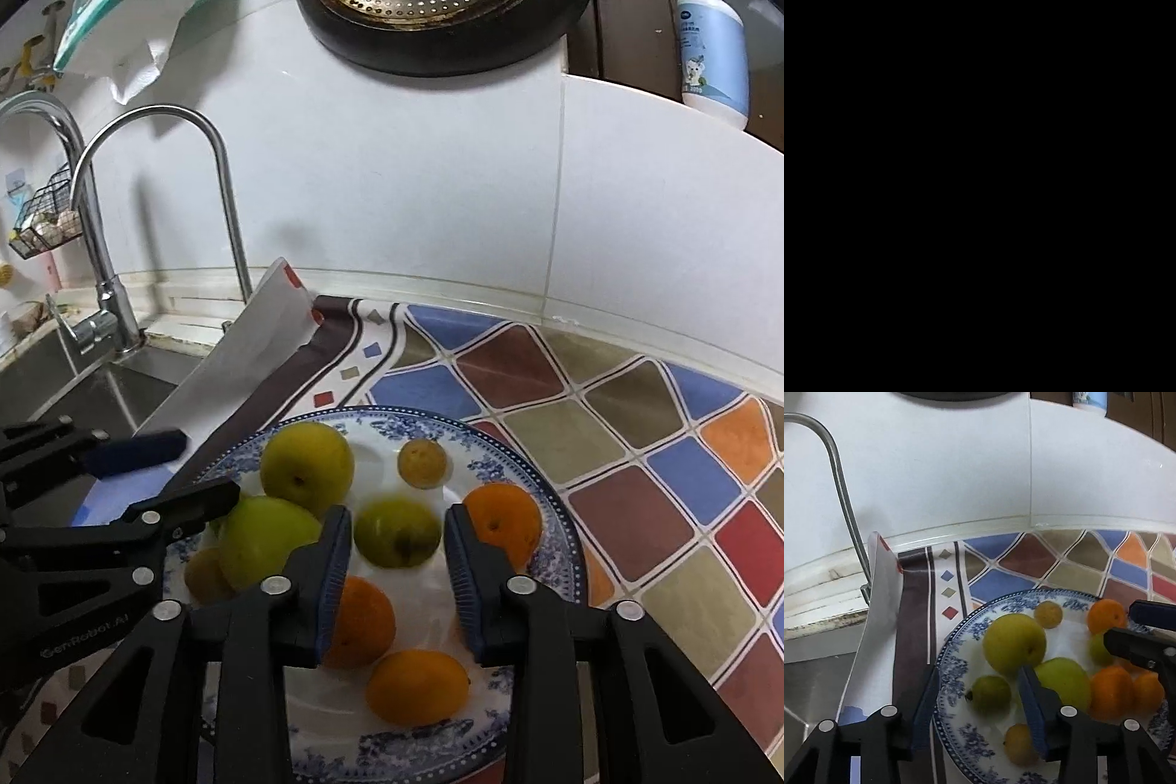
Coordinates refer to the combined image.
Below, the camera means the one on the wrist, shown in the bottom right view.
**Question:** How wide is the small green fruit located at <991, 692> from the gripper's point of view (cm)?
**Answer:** About 2.9 cm.

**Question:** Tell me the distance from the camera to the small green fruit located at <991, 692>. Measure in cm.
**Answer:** About 14.4 cm.

